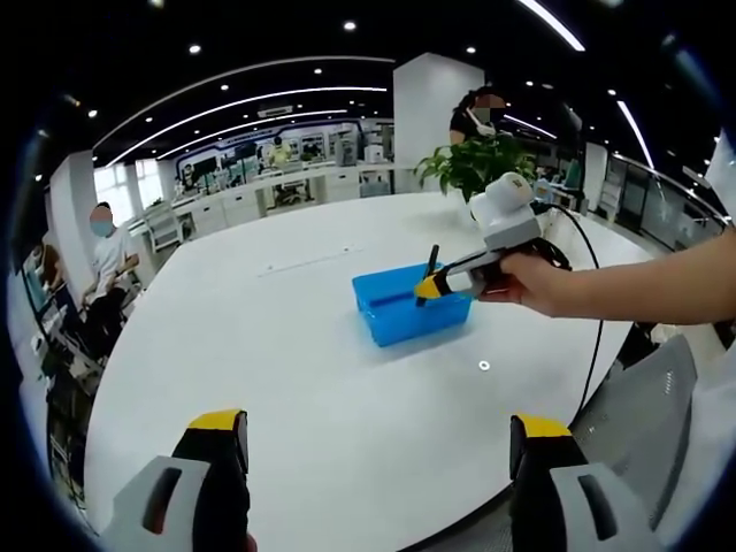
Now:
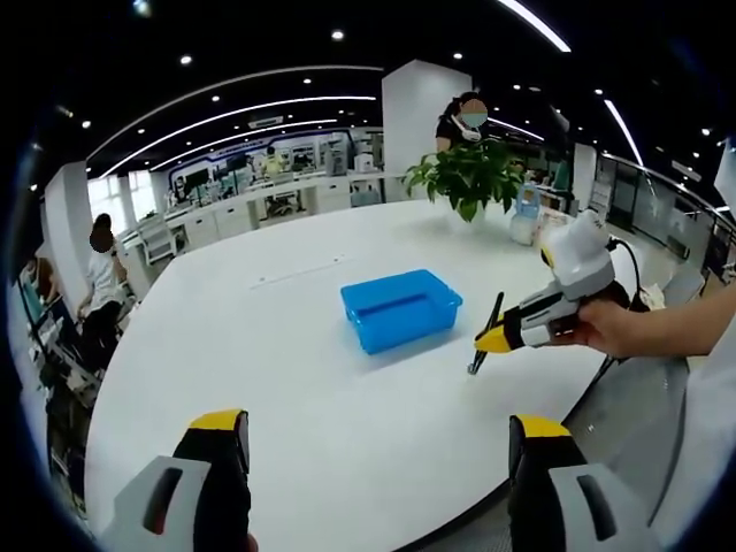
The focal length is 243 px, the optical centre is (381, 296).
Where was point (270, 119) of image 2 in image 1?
[280, 108]
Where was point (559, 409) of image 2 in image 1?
[564, 411]
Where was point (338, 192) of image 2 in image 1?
[347, 182]
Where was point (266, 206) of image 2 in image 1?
[274, 195]
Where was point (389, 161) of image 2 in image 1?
[399, 153]
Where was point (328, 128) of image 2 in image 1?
[338, 118]
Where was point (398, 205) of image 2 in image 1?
[408, 196]
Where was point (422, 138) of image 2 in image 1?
[434, 131]
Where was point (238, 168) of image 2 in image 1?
[247, 157]
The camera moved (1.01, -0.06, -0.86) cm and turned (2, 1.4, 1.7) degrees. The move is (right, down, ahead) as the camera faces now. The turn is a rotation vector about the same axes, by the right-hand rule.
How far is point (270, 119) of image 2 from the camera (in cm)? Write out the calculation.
Match in image 1: (280, 108)
Lens distortion: too large to triangulate
Estimated depth ≈ 354.1 cm
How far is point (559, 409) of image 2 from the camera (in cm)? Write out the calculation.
Match in image 1: (564, 411)
Lens distortion: too large to triangulate
Estimated depth ≈ 23.3 cm
